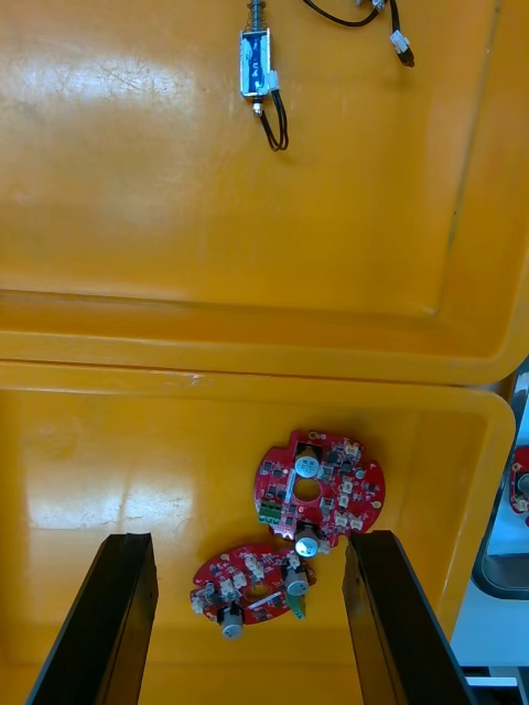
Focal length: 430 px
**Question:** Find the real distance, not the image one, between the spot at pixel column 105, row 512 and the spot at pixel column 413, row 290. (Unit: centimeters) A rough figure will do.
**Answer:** About 26 cm

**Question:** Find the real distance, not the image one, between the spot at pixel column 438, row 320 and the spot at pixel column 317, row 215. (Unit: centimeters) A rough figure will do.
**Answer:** About 10 cm

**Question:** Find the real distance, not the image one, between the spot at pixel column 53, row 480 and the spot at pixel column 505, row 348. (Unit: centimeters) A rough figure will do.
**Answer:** About 30 cm

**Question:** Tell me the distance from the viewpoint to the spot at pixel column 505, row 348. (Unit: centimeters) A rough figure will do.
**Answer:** About 22 cm

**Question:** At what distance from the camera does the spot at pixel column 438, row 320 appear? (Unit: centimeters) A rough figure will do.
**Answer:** About 27 cm

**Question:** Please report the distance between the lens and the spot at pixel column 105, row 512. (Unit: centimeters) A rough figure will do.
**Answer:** About 31 cm

